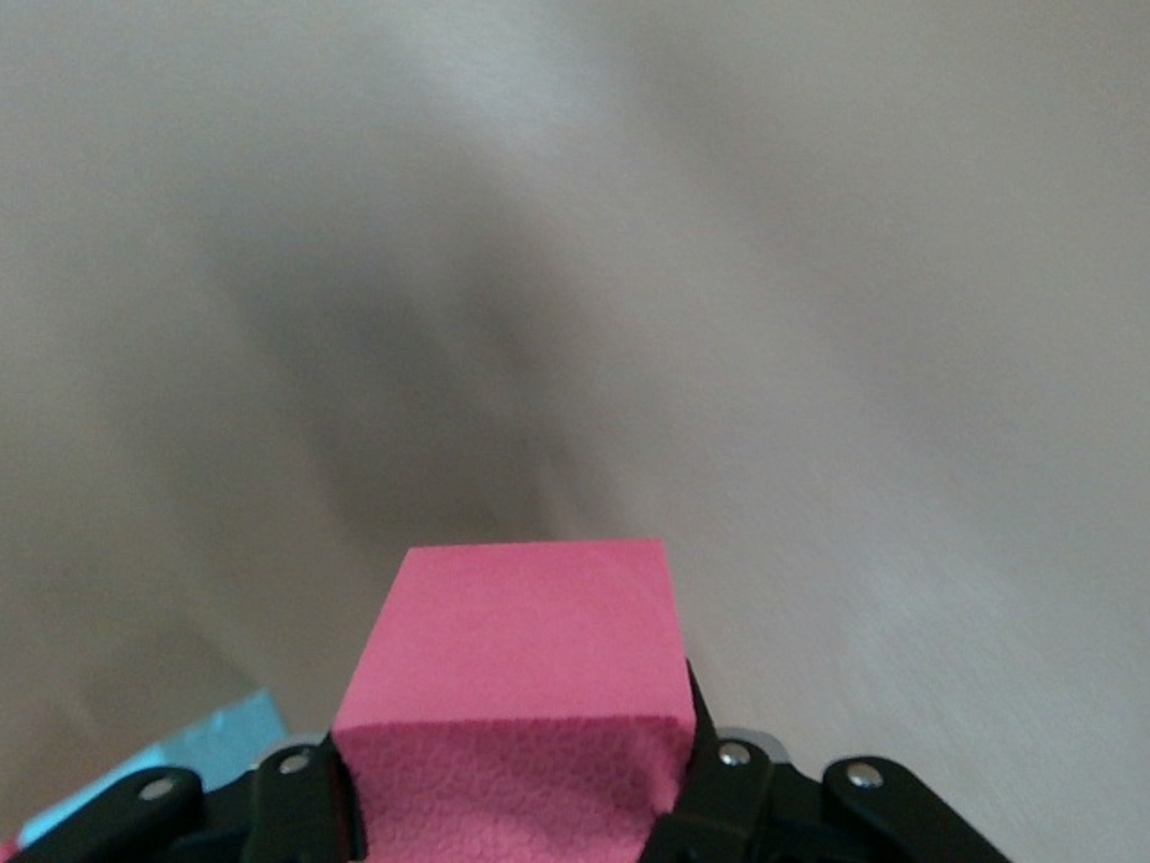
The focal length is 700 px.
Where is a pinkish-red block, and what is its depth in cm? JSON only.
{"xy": [516, 718], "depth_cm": 11.3}
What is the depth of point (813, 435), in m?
0.26
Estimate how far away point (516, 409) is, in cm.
27.9
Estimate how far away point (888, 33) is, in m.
0.26
